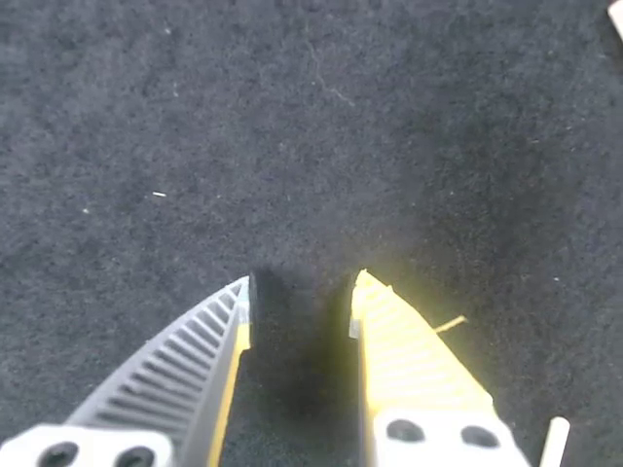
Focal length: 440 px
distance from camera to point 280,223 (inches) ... 5
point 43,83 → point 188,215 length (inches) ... 2
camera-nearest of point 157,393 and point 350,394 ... point 157,393
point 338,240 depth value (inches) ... 5
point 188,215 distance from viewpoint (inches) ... 5
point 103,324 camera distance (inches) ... 5
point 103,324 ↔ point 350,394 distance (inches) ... 3
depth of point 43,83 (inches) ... 4
